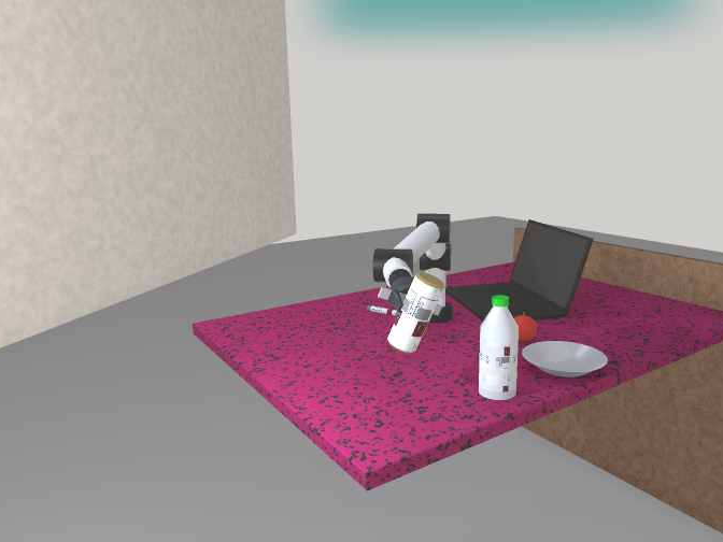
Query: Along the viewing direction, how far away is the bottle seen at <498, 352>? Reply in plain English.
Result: I'd estimate 101.1 cm.
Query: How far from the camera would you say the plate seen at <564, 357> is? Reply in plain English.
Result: The depth is 119.9 cm.
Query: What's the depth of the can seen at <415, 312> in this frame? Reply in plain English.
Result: 97.0 cm or so.
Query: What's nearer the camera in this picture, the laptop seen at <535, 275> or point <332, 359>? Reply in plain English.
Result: It looks like point <332, 359> is nearer.
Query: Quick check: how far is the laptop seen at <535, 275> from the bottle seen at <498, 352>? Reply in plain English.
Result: 69.0 cm or so.
